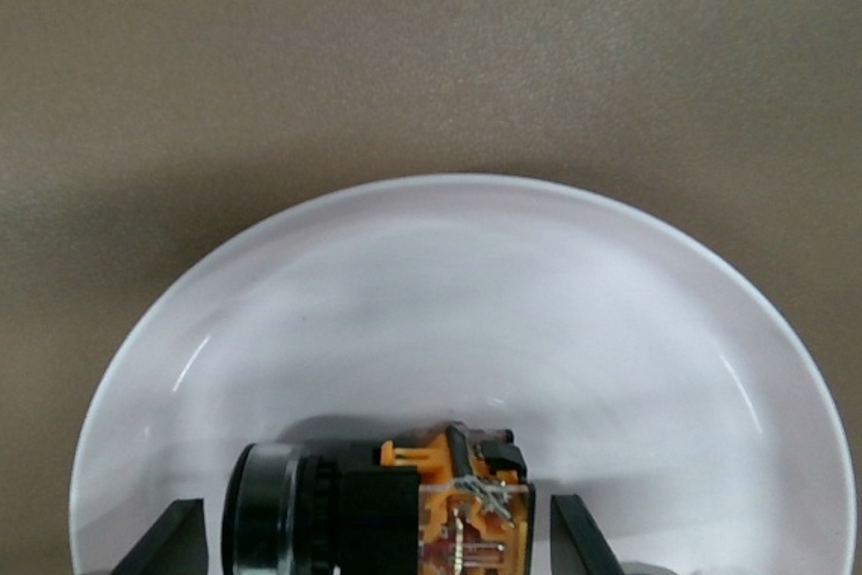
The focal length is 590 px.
### Is the white plate at pixel 458,309 within 10 cm of the gripper's fingertips, taking the shortest straight path?
Yep.

### As seen in the frame, should the orange switch at pixel 383,534 be carried up or down to reach the white plate at pixel 458,309?
Up.

